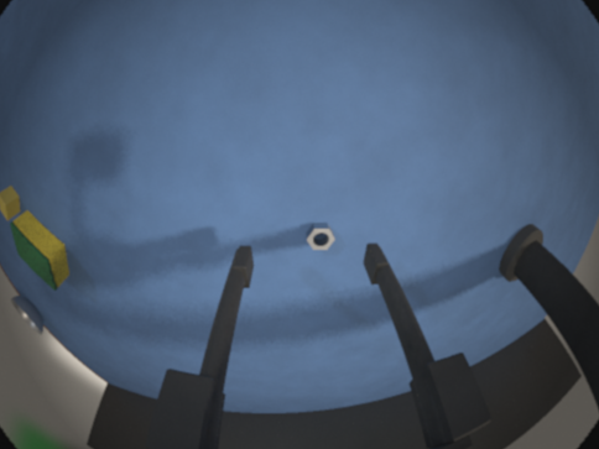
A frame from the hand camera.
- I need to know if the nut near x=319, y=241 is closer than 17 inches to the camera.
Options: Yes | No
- Yes
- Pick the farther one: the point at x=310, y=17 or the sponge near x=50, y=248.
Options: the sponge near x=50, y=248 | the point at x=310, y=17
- the sponge near x=50, y=248
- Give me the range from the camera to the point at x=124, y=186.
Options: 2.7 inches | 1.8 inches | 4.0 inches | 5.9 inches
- 5.9 inches
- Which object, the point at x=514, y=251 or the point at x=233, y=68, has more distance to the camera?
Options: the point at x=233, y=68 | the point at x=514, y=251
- the point at x=514, y=251
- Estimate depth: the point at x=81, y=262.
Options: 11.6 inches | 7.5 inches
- 7.5 inches
